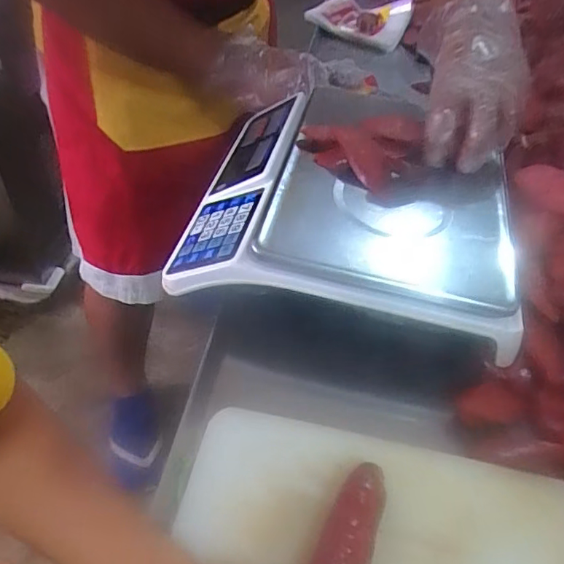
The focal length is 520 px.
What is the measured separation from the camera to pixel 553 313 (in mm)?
458

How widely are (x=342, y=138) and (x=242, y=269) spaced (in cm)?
19.8

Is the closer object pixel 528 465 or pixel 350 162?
pixel 528 465

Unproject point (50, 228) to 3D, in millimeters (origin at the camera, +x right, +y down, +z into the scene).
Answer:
(-652, -151, 1464)

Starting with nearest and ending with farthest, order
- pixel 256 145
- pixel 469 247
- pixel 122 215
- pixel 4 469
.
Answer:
pixel 4 469 → pixel 469 247 → pixel 256 145 → pixel 122 215

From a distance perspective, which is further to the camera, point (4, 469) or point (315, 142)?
point (315, 142)

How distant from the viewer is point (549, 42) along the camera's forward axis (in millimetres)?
957

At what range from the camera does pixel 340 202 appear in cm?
50.7

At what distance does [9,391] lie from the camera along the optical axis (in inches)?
11.42

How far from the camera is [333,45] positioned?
109.3 cm

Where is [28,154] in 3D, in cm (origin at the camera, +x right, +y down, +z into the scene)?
(-66.9, -33.5, 136.8)

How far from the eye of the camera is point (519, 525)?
1.228 feet

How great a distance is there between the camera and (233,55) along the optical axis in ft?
2.389

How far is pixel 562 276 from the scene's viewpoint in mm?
471

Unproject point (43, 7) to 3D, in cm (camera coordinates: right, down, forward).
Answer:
(-31.2, -35.9, 67.9)

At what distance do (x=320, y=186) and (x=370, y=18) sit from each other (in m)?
0.932

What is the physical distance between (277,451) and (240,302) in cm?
24.3

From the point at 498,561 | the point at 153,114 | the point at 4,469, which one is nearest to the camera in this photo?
the point at 4,469

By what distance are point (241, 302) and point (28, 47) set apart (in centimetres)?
90.1

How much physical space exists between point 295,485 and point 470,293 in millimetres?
215

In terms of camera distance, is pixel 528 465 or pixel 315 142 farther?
pixel 315 142

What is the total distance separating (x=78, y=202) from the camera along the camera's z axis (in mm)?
915

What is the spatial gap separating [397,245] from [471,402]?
148mm
